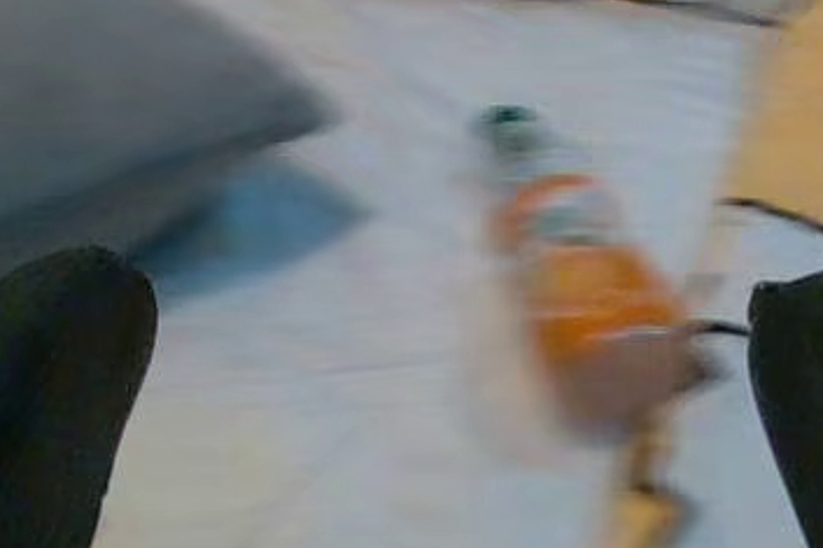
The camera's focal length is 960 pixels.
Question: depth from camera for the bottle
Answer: 13.6 inches.

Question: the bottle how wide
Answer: 2.0 inches.

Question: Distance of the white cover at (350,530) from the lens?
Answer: 14.1 inches.

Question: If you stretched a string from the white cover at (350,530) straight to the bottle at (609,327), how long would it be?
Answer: 4.8 inches.

